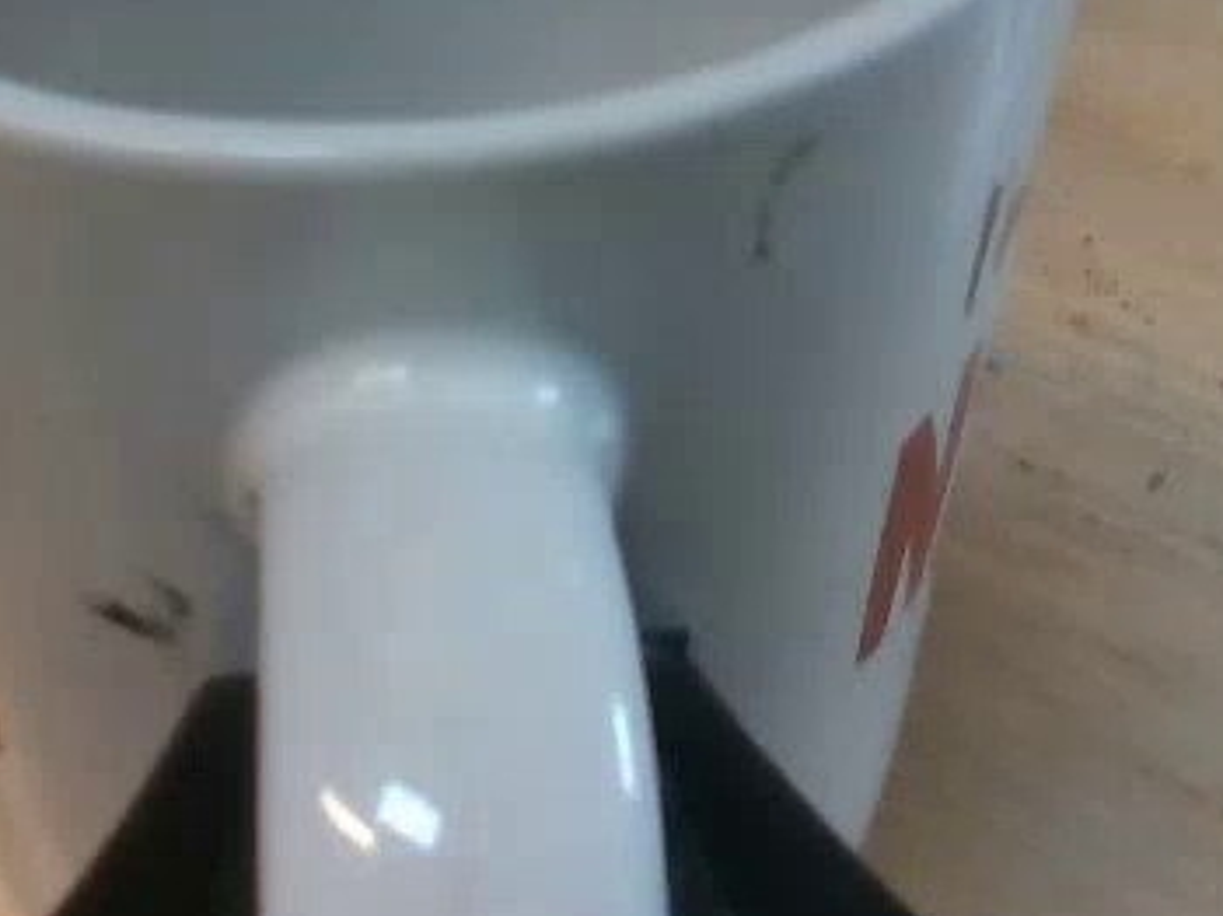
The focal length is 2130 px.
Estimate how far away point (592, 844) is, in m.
0.083
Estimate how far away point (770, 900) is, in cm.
7.9
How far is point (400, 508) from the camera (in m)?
0.095
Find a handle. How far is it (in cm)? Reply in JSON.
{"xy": [459, 767], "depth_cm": 8.5}
